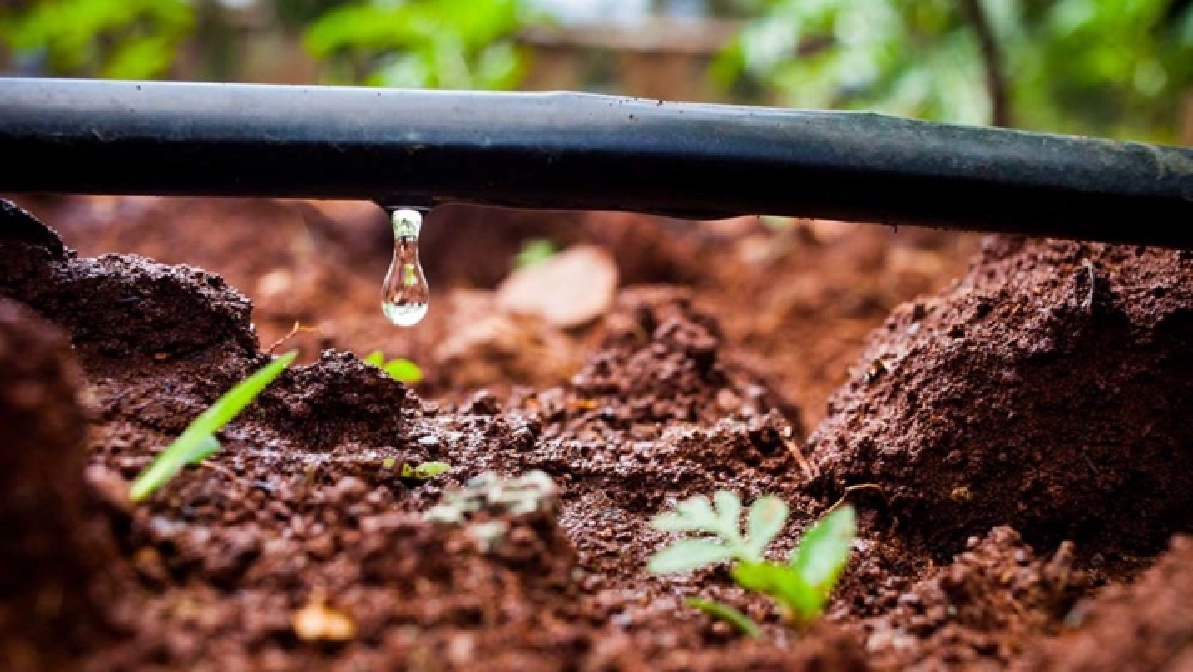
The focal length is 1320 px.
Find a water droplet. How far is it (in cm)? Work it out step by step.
Location: (405, 271)
Edge pixels: (405, 325), (406, 208)
Size in the image = √((406 - 405)² + (325 - 208)²) = 117 px
Real size ≈ 1.8 cm
Depth = focal length · real size / size in the image = 1320 · 1.8 / 117 = 20.3 cm
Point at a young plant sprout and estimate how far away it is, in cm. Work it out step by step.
Location: (749, 554)
Edge pixels: (654, 528), (842, 569)
Size in the image = √((842 - 654)² + (569 - 528)²) = 192 px
Real size ≈ 2.2 cm
Depth = focal length · real size / size in the image = 1320 · 2.2 / 192 = 15.1 cm
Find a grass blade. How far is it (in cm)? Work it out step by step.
Location: (205, 429)
Edge pixels: (130, 499), (297, 351)
Size in the image = √((297 - 130)² + (499 - 351)²) = 223 px
Real size ≈ 2.6 cm
Depth = focal length · real size / size in the image = 1320 · 2.6 / 223 = 15.4 cm
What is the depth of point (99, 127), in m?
0.173
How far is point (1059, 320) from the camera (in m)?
0.193
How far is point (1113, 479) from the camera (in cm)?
18.8
